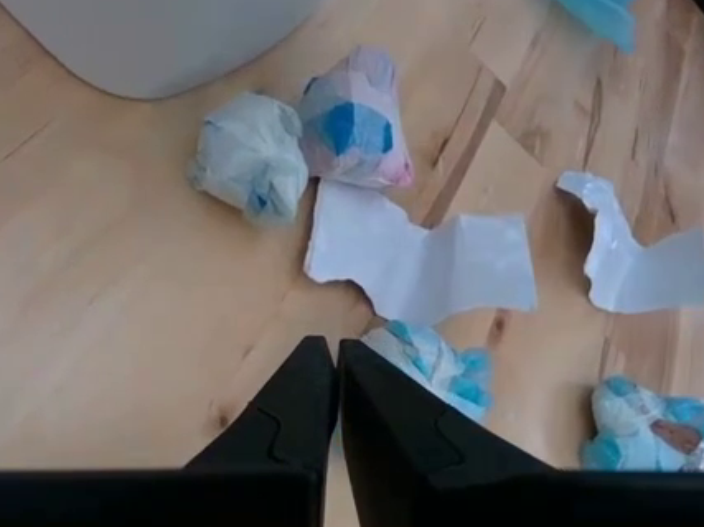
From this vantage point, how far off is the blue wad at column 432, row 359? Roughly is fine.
Approx. 19 cm

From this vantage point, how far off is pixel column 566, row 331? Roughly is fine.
Approx. 29 cm

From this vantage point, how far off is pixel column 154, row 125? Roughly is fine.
Approx. 19 cm

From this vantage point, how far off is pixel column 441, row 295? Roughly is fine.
Approx. 24 cm

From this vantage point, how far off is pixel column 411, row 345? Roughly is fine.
Approx. 19 cm

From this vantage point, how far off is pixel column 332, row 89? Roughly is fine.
Approx. 21 cm

